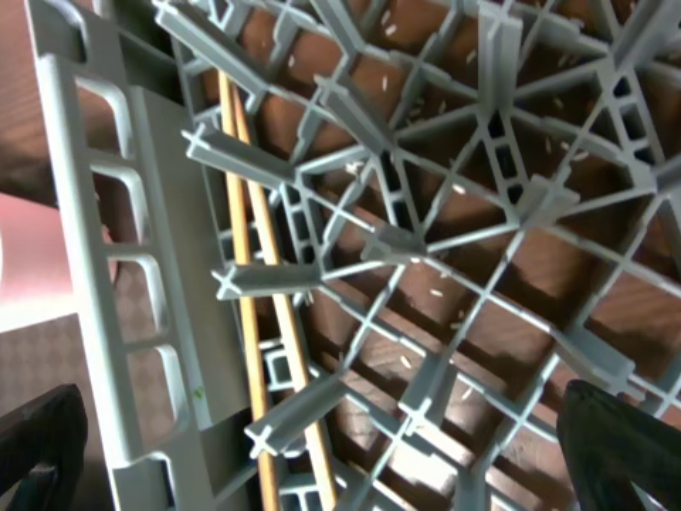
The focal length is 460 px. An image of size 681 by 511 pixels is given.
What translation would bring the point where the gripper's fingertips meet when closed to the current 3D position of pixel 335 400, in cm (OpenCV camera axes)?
(0.1, 3.0, 10.9)

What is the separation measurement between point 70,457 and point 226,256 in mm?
161

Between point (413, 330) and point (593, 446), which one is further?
point (413, 330)

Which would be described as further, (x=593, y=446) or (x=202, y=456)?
(x=202, y=456)

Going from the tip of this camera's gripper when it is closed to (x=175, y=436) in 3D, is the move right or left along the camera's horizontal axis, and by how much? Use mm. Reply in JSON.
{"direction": "left", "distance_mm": 63}

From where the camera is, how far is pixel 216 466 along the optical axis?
20.1 centimetres

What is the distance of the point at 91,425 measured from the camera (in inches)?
11.10

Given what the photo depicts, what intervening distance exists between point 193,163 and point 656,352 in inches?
9.03

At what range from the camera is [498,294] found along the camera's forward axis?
19.6cm

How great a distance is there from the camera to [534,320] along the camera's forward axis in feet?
0.64

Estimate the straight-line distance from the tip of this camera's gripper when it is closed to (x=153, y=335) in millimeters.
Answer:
120

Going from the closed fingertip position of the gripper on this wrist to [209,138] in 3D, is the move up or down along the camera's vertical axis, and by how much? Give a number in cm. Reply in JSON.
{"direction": "up", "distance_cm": 7.6}

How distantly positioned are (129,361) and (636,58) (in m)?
0.30

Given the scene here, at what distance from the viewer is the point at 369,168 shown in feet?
0.72

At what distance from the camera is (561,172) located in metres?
0.19

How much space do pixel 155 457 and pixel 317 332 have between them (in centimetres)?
9.4

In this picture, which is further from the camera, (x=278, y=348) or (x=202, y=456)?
(x=278, y=348)

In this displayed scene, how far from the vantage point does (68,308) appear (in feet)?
0.83

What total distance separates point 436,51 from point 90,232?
168 mm

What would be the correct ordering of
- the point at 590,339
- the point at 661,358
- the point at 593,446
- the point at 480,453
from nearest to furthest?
the point at 593,446, the point at 590,339, the point at 661,358, the point at 480,453

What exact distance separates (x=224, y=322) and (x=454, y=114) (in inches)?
5.77

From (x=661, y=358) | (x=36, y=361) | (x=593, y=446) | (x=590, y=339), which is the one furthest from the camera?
(x=36, y=361)

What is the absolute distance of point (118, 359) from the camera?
16.6 centimetres

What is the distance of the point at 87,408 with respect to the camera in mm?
284

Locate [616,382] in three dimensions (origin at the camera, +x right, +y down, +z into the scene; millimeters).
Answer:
(71, 33, 120)

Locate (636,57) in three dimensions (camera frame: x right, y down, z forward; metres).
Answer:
(0.116, -0.078, 0.183)

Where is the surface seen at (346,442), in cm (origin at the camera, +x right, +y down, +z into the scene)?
(0.3, 9.3, 23.0)
